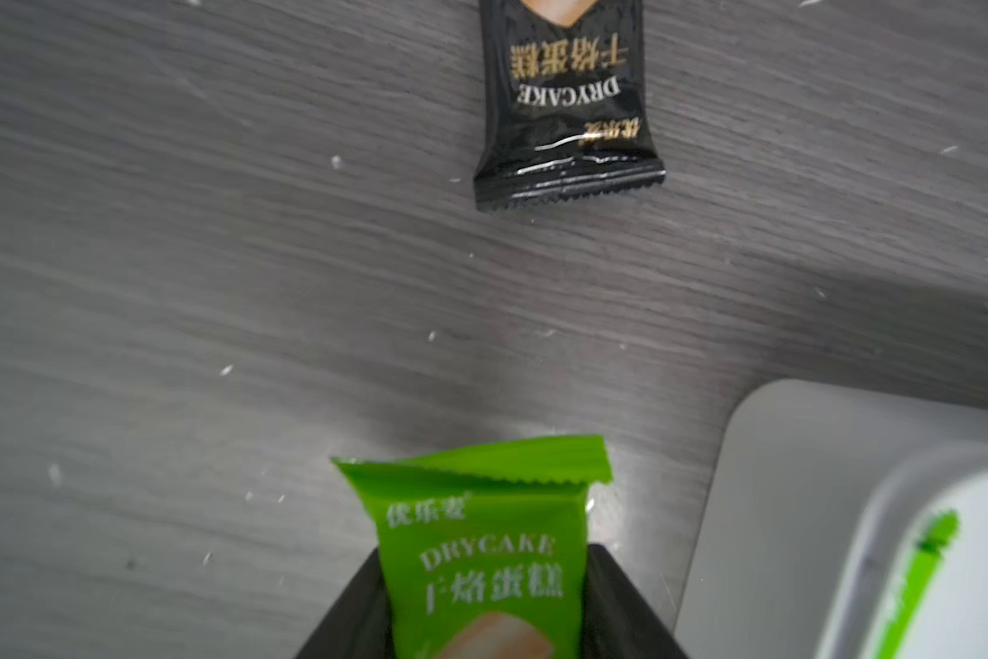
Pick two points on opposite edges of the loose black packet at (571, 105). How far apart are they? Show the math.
Physical size ≈ 4.4 cm
Endpoints: (485, 105), (645, 105)
Size in pixels = 645 - 485 = 160 px
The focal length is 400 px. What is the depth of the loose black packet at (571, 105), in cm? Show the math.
Depth = focal length · physical size / size in pixels = 400 · 4.4 / 160 = 11.0 cm
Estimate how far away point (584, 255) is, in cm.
12.9
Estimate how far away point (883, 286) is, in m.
0.13
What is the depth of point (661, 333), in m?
0.13
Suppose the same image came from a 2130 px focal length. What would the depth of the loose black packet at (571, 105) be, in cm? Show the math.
Depth = focal length · physical size / size in pixels = 2130 · 4.4 / 160 = 58.6 cm
